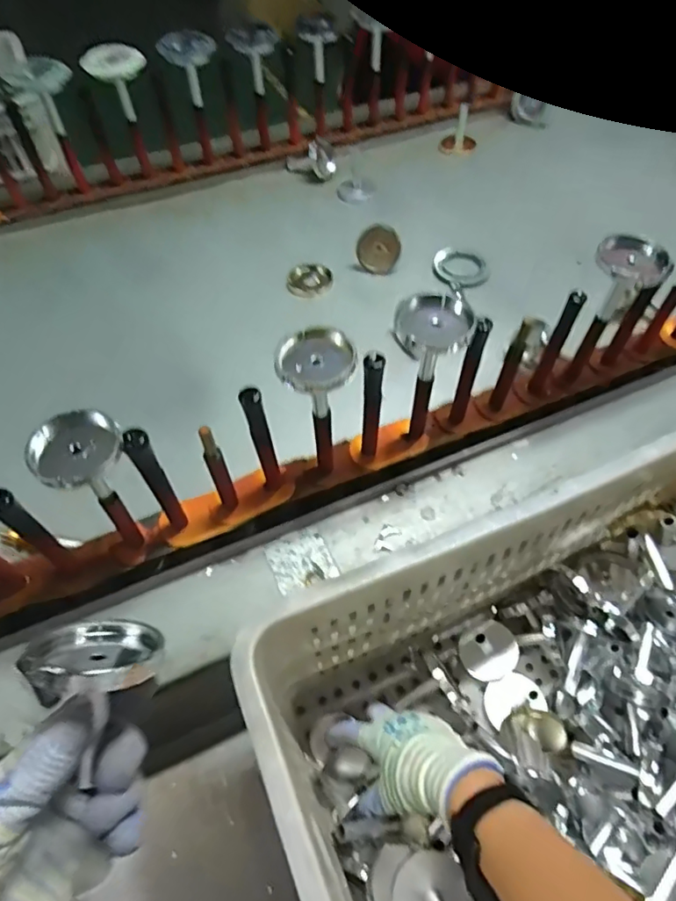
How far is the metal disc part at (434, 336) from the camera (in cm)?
49.4
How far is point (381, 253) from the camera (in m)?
0.80
